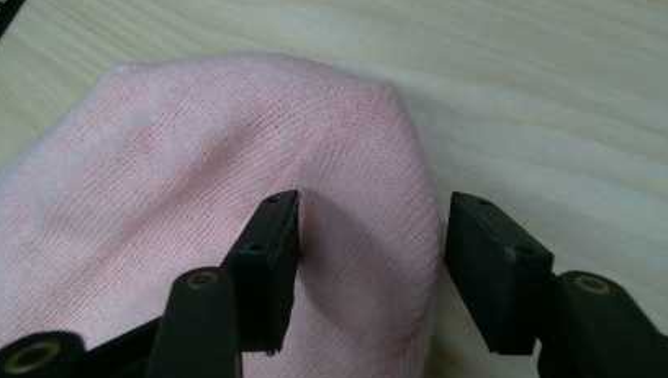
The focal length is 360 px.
Is the point at (x=650, y=283) out past 10 inches from the camera? nope
Is the point at (x=252, y=36) out past 14 inches from the camera? nope
Is the point at (x=282, y=89) out past 3.2 inches from the camera? yep
Is the point at (x=326, y=280) out past 6 inches from the camera? nope
Is the point at (x=534, y=220) out past 3.2 inches from the camera? yep
Is the point at (x=411, y=53) out past 8 inches from the camera? nope
